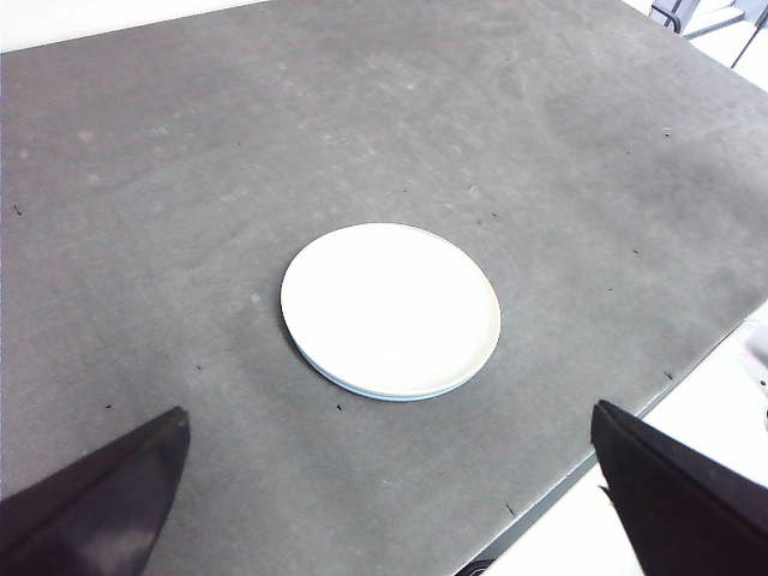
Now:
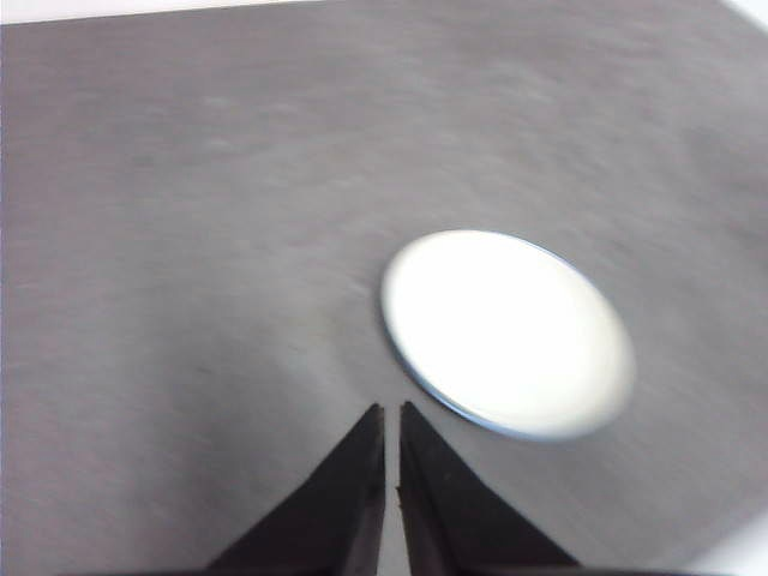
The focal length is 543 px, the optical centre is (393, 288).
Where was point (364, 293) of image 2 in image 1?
[260, 302]
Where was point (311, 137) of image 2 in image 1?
[189, 158]
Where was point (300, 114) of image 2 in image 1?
[175, 136]
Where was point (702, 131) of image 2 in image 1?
[560, 98]
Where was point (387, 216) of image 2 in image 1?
[274, 224]
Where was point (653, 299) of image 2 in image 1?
[527, 261]
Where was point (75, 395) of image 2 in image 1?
out of view
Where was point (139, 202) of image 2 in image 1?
[20, 250]
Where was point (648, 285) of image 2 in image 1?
[522, 248]
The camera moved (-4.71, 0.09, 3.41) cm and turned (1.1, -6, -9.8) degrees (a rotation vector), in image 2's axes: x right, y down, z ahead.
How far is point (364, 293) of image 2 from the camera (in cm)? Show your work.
Match in image 1: (260, 302)
Lens distortion: small
Without the rotation = (260, 302) rotated by (-1.1, 6, 9.8) degrees = (317, 294)
Shift in x = 317 − 364 = -47 px
Pixels from centre = 317 − 393 = -76 px
Depth = (focal length × move right − pixels from centre × move ahead) / shift = (543 × (-4.71) − (-76) × 3.41) / (-47) = (-2557.53 − (-259.16)) / (-47) = -2298.37 / (-47) = 48.9 cm
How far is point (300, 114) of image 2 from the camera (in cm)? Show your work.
Match in image 1: (175, 136)
Lens distortion: small
Without the rotation = (175, 136) rotated by (-1.1, 6, 9.8) degrees = (266, 123)
Shift in x = 266 − 300 = -34 px
Pixels from centre = 266 − 393 = -127 px
Depth = (focal length × move right − pixels from centre × move ahead) / shift = (543 × (-4.71) − (-127) × 3.41) / (-34) = (-2557.53 − (-433.07)) / (-34) = -2124.46 / (-34) = 62.5 cm
